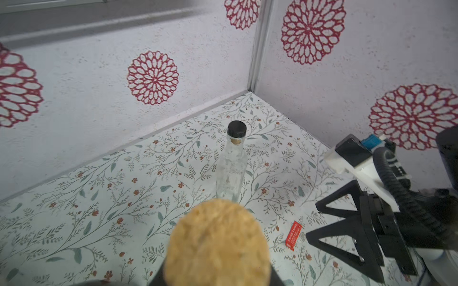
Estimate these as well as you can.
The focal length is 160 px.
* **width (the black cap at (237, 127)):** 0.028 m
